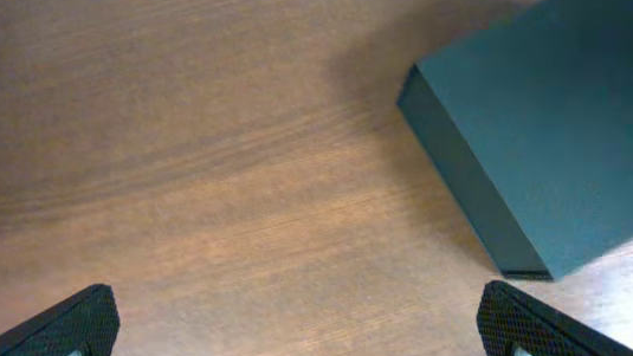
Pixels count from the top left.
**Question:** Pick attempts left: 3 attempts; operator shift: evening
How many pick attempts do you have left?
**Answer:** 3 attempts

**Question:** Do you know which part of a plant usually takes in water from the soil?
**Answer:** The roots

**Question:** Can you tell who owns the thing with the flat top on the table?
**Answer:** No, I can't tell from the photo who owns it.

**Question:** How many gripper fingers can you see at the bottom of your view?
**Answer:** I can see two gripper fingers.

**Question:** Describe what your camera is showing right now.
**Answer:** A dark teal, box-like object sits on a brown wood-grain surface at the right, with two dark gripper tips showing in the bottom corners.

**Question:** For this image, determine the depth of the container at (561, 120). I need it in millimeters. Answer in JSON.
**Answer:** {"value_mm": 281}

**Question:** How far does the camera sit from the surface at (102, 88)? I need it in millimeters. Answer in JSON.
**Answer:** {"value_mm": 389}

